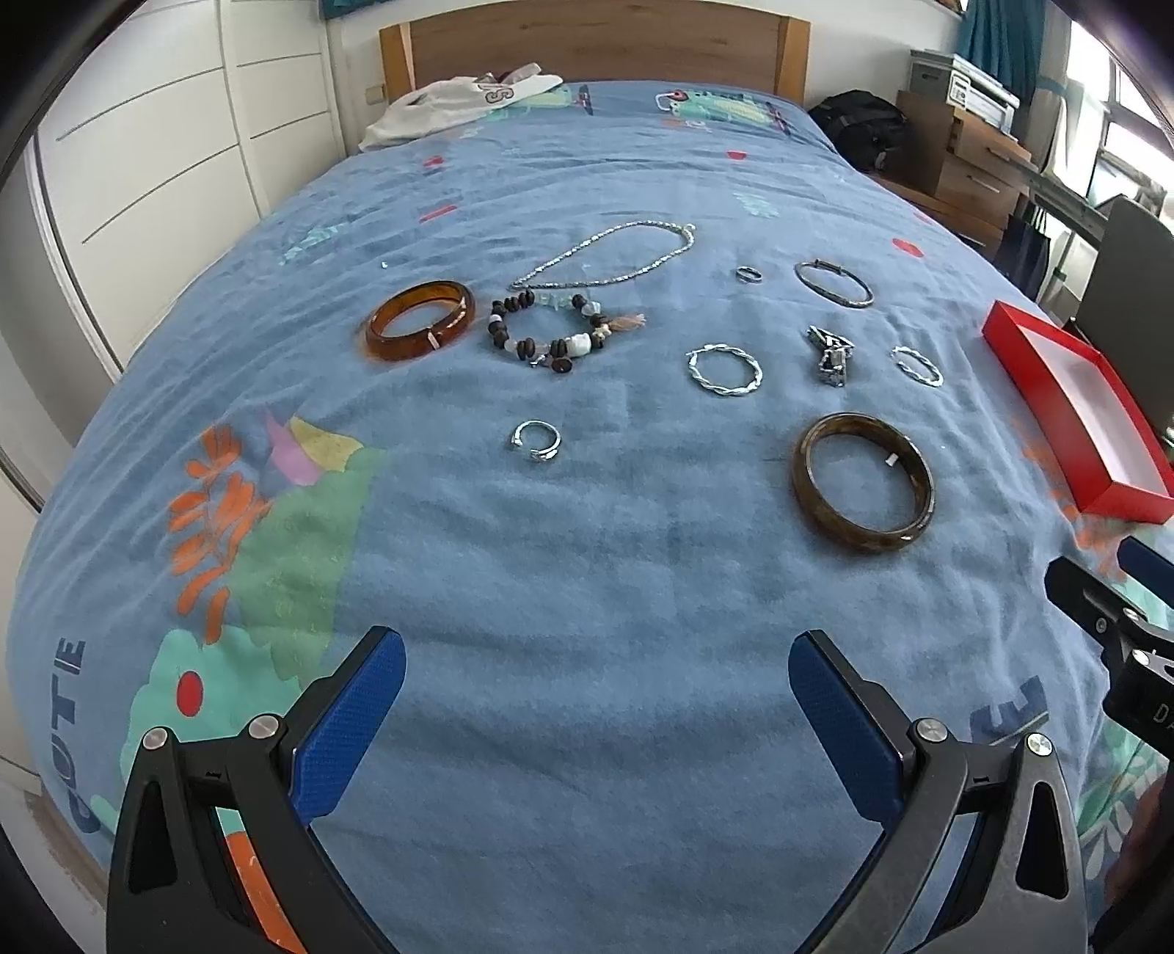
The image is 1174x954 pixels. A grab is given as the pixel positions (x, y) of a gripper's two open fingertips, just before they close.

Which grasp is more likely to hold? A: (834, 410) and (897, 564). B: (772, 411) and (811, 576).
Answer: A

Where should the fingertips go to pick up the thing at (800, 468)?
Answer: [[835, 409], [904, 564]]

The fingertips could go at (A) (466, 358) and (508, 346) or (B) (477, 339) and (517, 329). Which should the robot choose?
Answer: B

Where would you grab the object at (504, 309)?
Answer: [[479, 347], [544, 301]]

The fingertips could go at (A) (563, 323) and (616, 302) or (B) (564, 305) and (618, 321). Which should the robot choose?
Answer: A

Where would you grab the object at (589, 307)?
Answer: [[564, 318], [604, 300]]

